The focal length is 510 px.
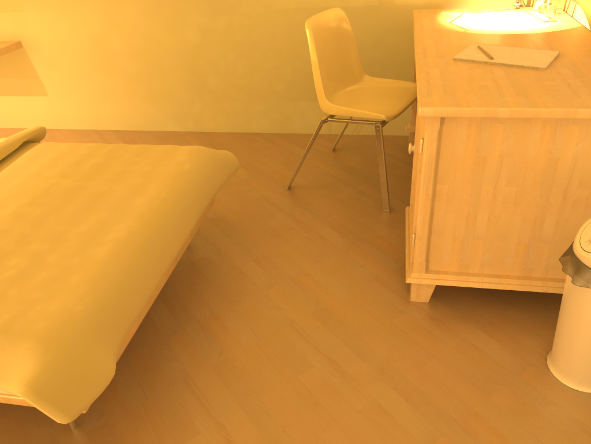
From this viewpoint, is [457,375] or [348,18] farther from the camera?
[348,18]

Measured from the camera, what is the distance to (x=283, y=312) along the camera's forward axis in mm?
1797

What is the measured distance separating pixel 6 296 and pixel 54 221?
35 cm

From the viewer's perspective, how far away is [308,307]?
5.94 ft

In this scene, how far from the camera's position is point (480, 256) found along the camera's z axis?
168 centimetres

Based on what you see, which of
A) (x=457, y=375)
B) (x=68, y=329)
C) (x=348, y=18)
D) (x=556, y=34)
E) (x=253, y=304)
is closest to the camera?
(x=68, y=329)

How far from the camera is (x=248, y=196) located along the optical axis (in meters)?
2.52

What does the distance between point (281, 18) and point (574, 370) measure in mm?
2223

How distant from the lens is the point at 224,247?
2.16 metres

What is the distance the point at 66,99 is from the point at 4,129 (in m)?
0.55

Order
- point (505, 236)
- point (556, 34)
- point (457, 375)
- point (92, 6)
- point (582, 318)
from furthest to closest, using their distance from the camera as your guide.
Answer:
point (92, 6), point (556, 34), point (505, 236), point (457, 375), point (582, 318)

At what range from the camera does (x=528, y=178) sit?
59.4 inches

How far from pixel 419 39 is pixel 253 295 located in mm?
1208

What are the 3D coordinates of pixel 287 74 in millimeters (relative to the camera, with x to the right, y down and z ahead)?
(-45, -853, 2961)

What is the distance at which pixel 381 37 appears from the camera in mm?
2761

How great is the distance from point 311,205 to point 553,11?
131 cm

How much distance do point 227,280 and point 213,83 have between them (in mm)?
1545

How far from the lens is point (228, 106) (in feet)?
10.3

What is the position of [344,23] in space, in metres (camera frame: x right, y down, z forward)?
(0.23, -0.93, 2.41)

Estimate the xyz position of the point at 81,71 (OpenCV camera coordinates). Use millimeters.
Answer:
(-1335, -932, 3186)

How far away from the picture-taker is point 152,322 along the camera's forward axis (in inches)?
70.4

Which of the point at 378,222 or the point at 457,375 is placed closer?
the point at 457,375
